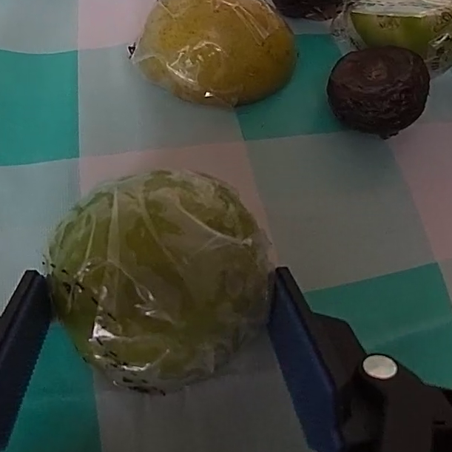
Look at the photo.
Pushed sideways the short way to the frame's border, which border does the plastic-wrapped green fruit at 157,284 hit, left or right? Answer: left
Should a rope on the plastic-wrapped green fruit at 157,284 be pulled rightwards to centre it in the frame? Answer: yes
